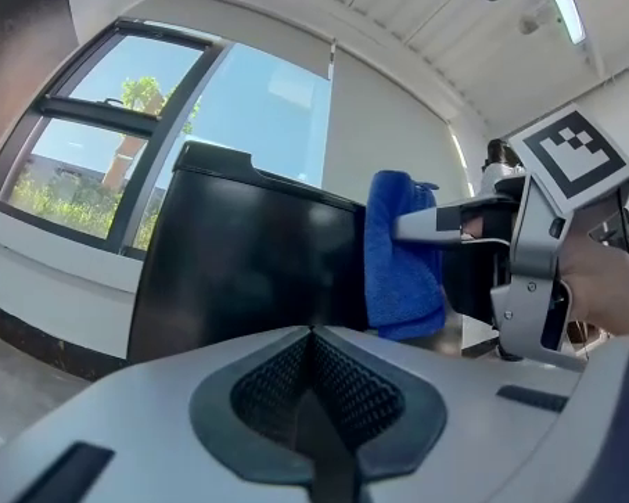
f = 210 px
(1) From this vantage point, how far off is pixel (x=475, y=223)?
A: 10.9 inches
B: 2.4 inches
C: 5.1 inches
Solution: C
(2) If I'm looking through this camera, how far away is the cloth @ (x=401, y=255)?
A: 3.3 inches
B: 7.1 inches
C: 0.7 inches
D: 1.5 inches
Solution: B
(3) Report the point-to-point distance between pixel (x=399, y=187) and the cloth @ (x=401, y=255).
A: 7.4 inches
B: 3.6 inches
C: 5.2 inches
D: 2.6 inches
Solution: D
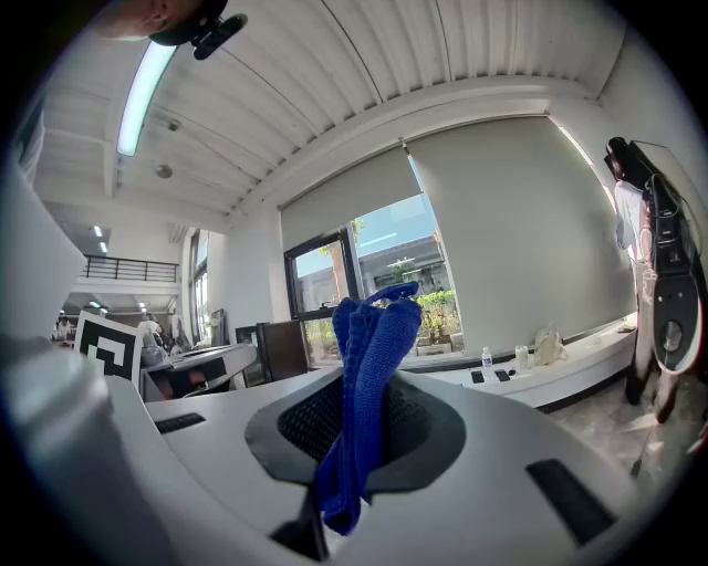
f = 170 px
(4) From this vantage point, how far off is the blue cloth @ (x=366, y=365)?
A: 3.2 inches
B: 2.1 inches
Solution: A
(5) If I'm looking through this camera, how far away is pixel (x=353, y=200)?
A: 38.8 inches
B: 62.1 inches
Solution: B
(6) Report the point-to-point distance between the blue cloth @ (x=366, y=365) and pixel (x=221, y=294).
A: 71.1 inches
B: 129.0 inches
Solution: B
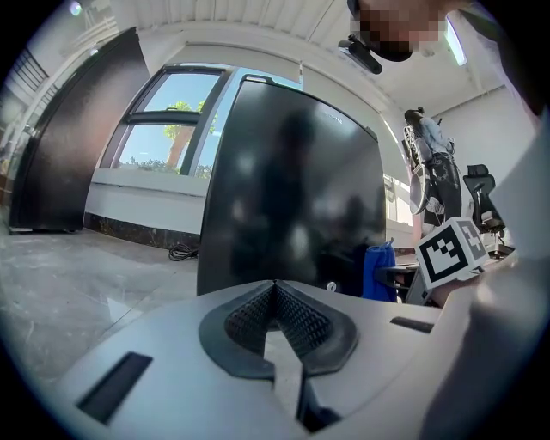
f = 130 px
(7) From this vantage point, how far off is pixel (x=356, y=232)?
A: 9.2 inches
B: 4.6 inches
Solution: A
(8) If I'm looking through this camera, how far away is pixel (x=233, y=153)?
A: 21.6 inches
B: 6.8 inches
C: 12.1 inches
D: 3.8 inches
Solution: B
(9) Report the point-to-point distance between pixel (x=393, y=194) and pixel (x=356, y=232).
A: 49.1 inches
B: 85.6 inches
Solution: B
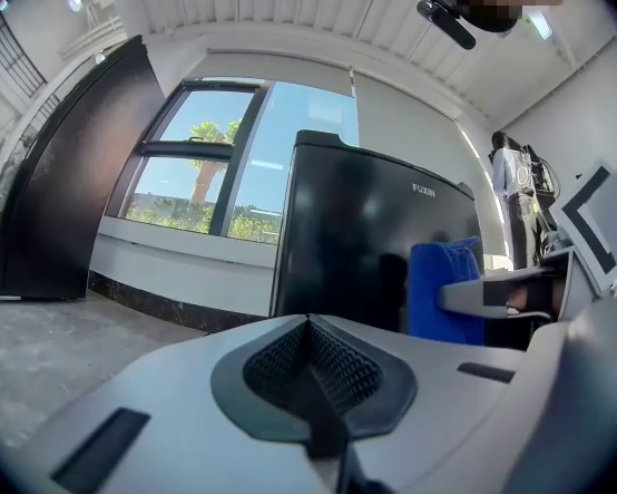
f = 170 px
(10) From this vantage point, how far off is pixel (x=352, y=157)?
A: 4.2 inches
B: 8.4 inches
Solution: B
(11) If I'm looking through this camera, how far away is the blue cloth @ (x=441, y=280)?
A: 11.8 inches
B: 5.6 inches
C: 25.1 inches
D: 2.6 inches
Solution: B
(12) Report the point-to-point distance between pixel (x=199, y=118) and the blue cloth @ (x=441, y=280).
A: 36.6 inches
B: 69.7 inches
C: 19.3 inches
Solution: B
